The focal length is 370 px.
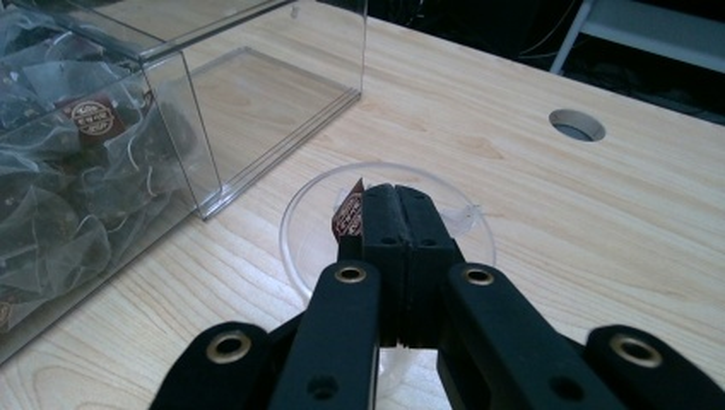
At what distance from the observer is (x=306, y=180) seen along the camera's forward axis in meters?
0.27

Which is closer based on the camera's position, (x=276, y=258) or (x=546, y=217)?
(x=276, y=258)

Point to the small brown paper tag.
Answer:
[347,212]

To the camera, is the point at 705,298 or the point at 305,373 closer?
the point at 305,373

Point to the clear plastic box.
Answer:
(257, 110)

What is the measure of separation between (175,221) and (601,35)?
178.8 centimetres

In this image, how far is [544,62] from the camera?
1.75 m

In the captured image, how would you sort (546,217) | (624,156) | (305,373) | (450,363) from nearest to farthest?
(305,373) < (450,363) < (546,217) < (624,156)

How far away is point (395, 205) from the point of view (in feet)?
0.37

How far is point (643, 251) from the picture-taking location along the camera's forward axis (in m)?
0.25

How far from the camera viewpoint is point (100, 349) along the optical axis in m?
0.18

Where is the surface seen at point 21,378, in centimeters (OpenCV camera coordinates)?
(-15.7, 8.0, 17.1)

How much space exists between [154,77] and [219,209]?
0.321ft

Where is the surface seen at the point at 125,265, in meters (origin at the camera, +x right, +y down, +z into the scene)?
(-0.136, 0.034, 0.212)

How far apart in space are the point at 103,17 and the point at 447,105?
266 millimetres

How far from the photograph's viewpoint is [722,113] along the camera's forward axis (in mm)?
1643

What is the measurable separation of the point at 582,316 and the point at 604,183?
0.428 feet

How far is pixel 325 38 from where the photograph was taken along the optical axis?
0.858 ft

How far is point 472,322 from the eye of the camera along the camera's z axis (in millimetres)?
63
